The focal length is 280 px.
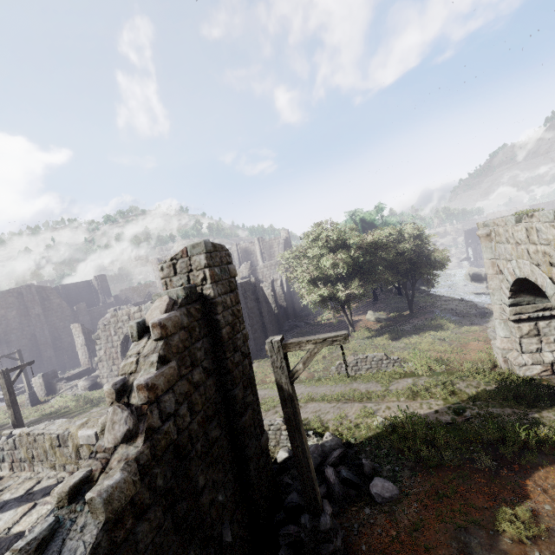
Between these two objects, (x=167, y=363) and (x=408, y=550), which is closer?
(x=167, y=363)

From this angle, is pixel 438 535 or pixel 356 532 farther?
pixel 356 532

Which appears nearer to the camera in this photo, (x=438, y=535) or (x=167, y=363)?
(x=167, y=363)

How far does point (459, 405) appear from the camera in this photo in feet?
31.6

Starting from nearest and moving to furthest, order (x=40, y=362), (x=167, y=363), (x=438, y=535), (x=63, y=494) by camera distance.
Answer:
(x=63, y=494), (x=167, y=363), (x=438, y=535), (x=40, y=362)

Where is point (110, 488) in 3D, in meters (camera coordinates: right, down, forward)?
(-2.02, 2.55, 3.36)

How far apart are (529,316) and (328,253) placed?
11293 millimetres

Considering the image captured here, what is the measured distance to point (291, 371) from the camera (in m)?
5.30

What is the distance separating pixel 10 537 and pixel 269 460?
6.23 meters

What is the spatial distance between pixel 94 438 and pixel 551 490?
452 inches

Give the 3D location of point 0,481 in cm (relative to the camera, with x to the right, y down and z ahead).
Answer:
(-886, 653, 888)

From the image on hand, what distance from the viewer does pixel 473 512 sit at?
5.95 m

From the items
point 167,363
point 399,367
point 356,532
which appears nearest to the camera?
point 167,363

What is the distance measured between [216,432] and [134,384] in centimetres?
240

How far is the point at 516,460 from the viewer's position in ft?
22.9

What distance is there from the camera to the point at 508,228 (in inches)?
373

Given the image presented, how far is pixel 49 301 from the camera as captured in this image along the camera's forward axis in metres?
38.7

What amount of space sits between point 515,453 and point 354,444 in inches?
166

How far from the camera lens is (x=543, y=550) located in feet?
16.3

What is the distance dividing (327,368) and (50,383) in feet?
81.2

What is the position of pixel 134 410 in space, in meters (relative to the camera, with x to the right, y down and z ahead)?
(-2.16, 2.02, 4.21)

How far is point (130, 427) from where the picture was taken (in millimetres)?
4043

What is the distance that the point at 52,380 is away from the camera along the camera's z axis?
81.0 feet
